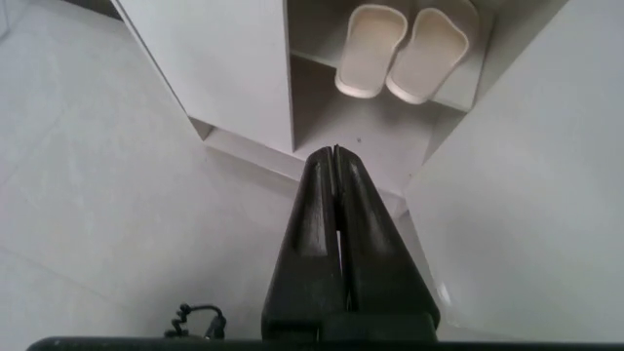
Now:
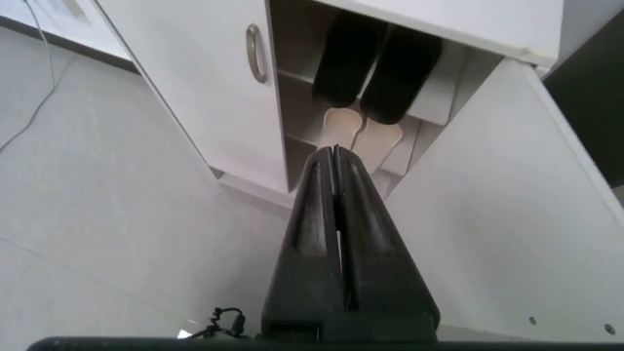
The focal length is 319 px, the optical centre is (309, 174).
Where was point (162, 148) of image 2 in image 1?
[136, 104]
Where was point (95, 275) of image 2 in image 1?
[36, 256]
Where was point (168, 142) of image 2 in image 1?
[143, 98]
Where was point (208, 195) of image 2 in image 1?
[187, 160]
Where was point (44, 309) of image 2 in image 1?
out of view
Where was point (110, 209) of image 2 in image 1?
[65, 174]
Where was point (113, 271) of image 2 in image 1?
[60, 251]
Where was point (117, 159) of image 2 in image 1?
[80, 116]
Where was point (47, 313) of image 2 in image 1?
out of view
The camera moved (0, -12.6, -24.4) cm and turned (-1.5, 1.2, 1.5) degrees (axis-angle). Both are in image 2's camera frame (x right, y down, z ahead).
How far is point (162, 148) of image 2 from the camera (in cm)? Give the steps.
In image 1: (136, 104)
Lens distortion: small
Corrected for the turn = (136, 104) rotated by (1.5, -1.2, -1.5) degrees = (124, 99)
Shift in y = 99 - 148 = -49 px
Pixels from centre = 99 - 174 = -75 px
Depth = (focal length * move down - pixels from centre * move ahead) / shift = (319 * (-12.6) - (-75) * (-24.4)) / (-49) = (-4019.4 - 1830) / (-49) = -5849.4 / (-49) = 119.4 cm
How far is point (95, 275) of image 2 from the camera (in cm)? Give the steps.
In image 1: (36, 256)
Lens distortion: small
Corrected for the turn = (36, 256) rotated by (1.5, -1.2, -1.5) degrees = (28, 256)
Shift in x = 28 - 95 = -67 px
Pixels from centre = 28 - 309 = -281 px
Depth = (focal length * move right - pixels from centre * move ahead) / shift = (319 * 0 - (-281) * (-24.4)) / (-67) = (0 - 6856.4) / (-67) = -6856.4 / (-67) = 102.3 cm
